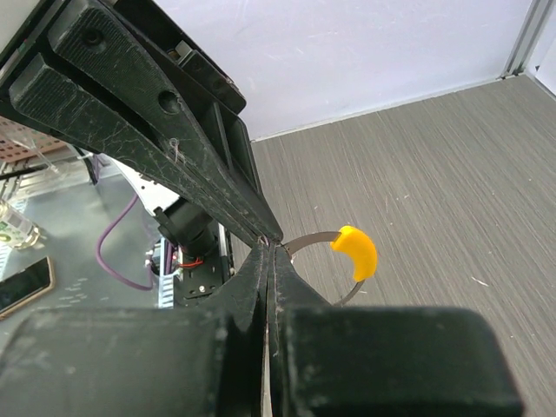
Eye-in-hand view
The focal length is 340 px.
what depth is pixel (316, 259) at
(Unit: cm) 58.1 centimeters
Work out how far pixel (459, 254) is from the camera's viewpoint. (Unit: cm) 54.0 centimeters
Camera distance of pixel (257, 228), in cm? 16.2 centimeters
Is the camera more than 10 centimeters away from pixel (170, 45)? Yep
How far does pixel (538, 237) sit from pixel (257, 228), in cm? 56.6 centimeters
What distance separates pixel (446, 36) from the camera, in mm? 713 millimeters
